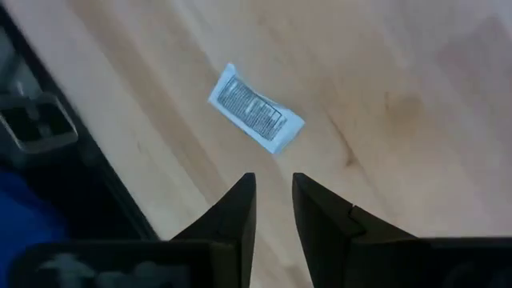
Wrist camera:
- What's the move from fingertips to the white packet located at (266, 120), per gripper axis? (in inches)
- Left: 0.1 inches, up: 0.4 inches, forward: 2.6 inches.
